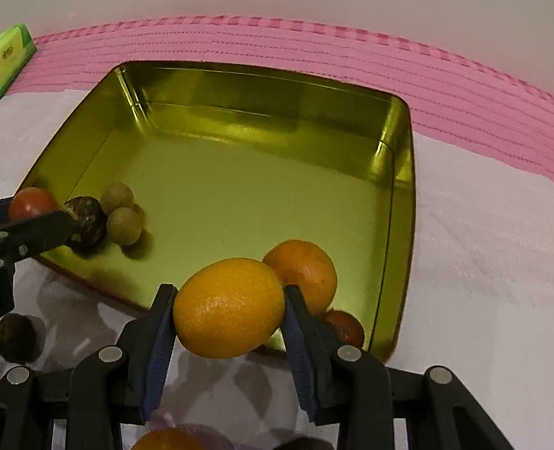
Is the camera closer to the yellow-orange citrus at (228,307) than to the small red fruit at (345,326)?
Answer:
yes
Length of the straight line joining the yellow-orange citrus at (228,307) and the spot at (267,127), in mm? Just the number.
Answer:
178
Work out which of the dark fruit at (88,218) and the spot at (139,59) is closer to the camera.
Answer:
dark fruit at (88,218)
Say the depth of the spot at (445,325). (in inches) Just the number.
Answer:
6.8
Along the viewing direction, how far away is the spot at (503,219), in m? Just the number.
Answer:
0.207
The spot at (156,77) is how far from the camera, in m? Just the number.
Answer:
0.227
